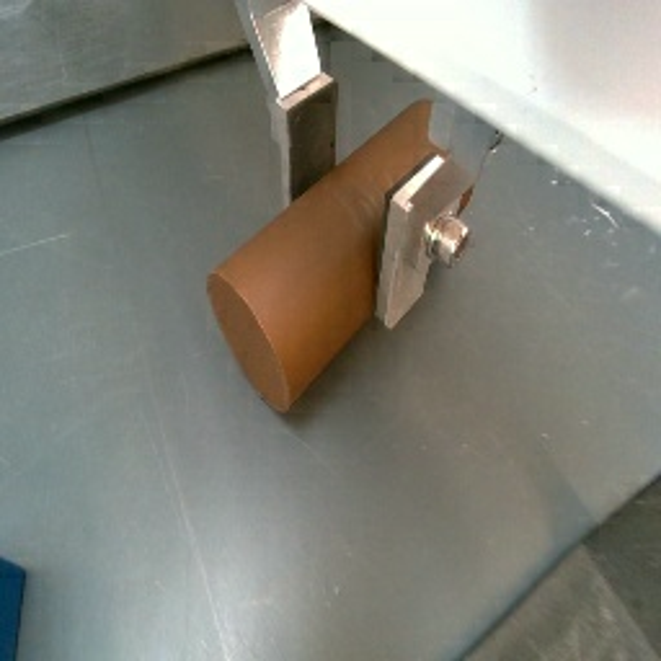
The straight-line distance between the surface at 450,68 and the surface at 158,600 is 4.9 in.
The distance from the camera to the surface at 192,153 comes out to 8.1 in.
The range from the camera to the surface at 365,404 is 5.7 in.
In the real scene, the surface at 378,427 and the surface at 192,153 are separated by 5.6 in, point to point.
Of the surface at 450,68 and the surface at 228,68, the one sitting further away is the surface at 228,68.
